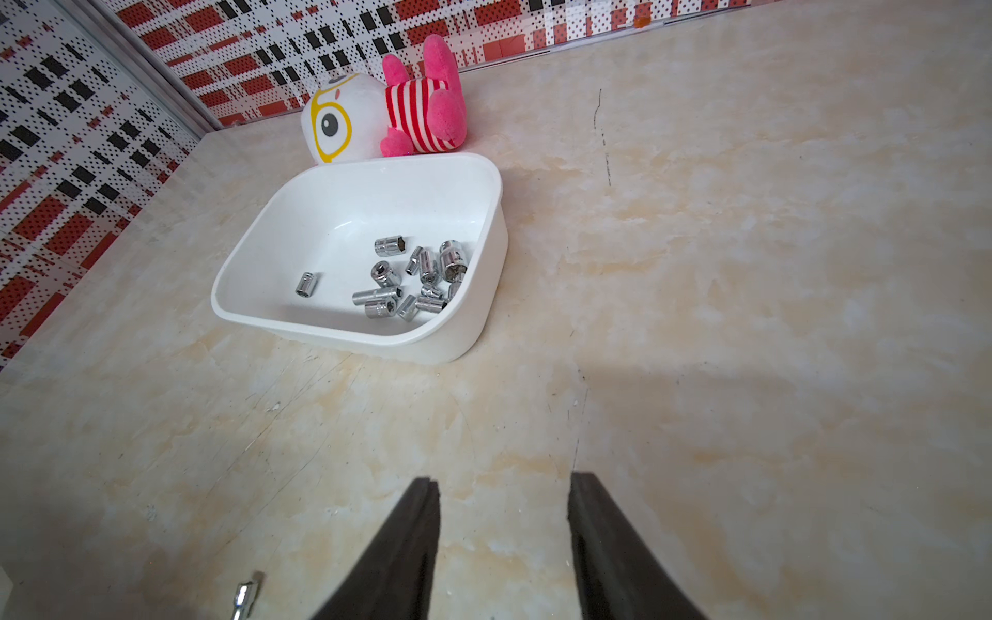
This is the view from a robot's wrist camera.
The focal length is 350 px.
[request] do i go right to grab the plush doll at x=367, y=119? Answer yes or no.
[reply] no
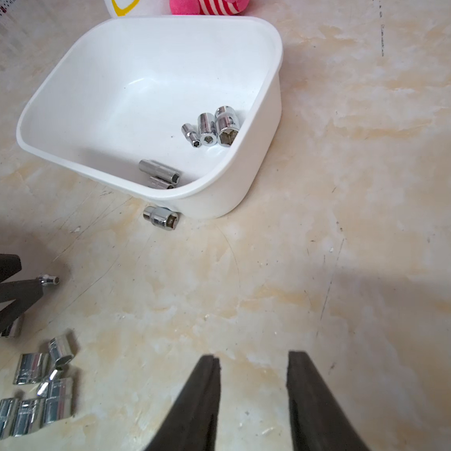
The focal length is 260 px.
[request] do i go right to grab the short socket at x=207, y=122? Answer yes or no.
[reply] no
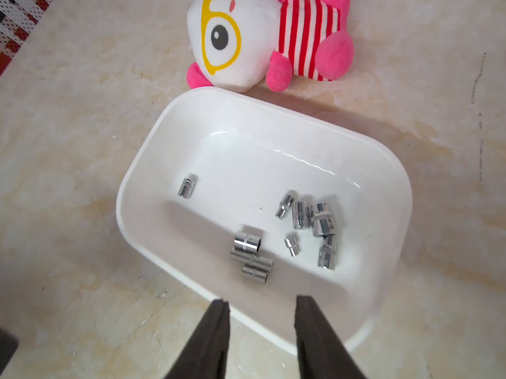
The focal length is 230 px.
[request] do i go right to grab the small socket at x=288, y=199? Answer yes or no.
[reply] yes
